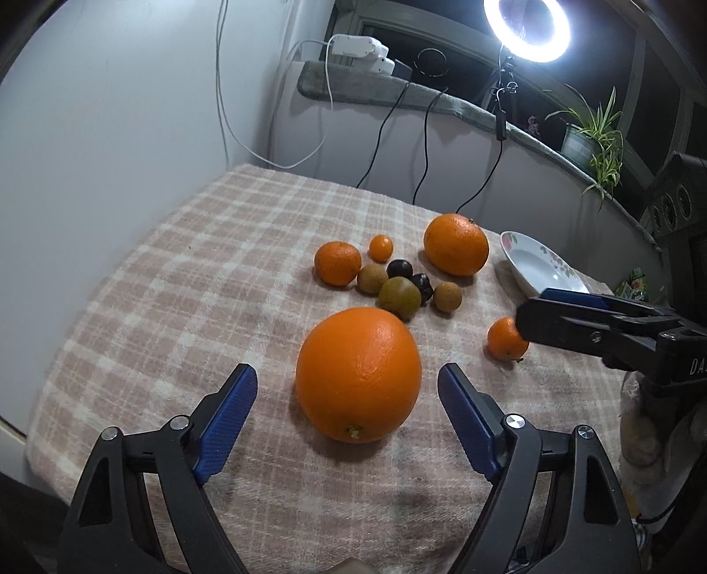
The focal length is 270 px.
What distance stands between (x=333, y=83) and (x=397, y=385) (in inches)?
21.11

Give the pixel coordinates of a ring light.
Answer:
[525, 26]

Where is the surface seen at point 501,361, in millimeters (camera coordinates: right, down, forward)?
(132, 59, 202)

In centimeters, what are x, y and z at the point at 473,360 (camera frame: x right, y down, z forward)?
(10.0, 5.3, 19.7)

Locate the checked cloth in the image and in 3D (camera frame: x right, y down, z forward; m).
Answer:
(199, 274), at (-0.122, -0.016, 0.198)

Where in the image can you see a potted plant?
(590, 137)

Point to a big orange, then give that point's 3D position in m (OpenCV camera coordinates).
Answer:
[359, 375], at (0.004, 0.033, 0.107)

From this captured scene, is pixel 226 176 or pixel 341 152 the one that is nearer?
pixel 226 176

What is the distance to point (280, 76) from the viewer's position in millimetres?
400

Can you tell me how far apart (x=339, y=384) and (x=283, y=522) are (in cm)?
7.9

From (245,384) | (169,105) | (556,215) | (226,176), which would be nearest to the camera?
(245,384)

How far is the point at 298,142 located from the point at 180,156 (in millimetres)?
326

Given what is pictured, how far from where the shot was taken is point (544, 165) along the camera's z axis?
45.2cm

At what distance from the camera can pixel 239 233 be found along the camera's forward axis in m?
0.252

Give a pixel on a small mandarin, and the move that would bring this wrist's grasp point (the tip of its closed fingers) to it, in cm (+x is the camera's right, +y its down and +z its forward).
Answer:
[506,338], offset (12.5, 0.1, 5.6)

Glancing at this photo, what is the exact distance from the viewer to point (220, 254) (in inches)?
8.75

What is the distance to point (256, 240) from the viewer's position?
250 millimetres

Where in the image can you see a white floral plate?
(536, 269)

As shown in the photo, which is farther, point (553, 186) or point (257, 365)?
point (553, 186)

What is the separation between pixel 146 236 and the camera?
0.216 metres

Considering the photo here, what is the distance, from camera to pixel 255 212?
287mm

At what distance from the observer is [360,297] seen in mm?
224
